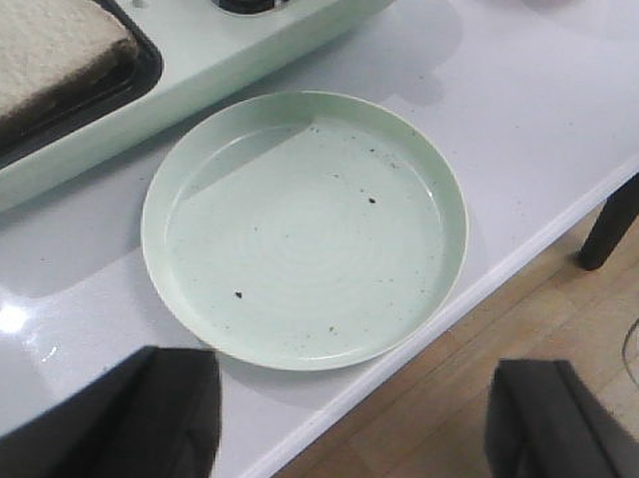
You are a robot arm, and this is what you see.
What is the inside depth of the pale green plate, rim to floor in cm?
1.5
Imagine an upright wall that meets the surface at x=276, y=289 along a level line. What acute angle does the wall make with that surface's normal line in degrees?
0
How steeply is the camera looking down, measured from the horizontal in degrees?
61
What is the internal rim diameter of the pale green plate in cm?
17.5
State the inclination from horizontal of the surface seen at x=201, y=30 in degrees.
1
